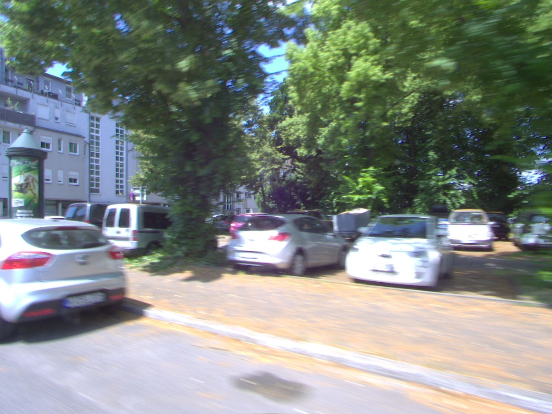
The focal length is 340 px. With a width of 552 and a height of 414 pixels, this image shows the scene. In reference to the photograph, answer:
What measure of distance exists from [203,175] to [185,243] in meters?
1.93

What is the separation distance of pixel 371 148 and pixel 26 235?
17442mm

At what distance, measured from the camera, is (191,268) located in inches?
331

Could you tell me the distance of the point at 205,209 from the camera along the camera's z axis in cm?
984

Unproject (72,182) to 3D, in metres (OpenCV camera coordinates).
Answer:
(-19.54, -2.25, 32.21)

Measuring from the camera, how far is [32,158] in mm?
16131

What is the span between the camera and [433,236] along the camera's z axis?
22.6ft

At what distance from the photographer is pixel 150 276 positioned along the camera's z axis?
767 centimetres

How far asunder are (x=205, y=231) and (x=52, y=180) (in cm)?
2785

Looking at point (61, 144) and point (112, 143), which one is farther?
point (112, 143)

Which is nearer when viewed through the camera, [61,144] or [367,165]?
[367,165]

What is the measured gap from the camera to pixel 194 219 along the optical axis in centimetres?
1001

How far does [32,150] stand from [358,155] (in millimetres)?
16820

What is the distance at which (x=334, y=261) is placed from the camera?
9.33 m

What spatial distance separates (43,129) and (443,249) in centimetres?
3405

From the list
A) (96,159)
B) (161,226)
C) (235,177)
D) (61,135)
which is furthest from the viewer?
(96,159)

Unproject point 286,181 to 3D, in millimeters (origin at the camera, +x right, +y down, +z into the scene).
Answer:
(1314, -2879, 40532)

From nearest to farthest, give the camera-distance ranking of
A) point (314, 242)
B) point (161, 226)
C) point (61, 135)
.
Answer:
point (314, 242), point (161, 226), point (61, 135)

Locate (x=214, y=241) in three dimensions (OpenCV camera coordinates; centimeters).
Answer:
(-205, 112, 1129)

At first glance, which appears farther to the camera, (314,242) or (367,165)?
(367,165)

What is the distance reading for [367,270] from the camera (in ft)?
21.5

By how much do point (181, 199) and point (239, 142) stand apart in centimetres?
248

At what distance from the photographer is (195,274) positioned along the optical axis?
25.5 ft
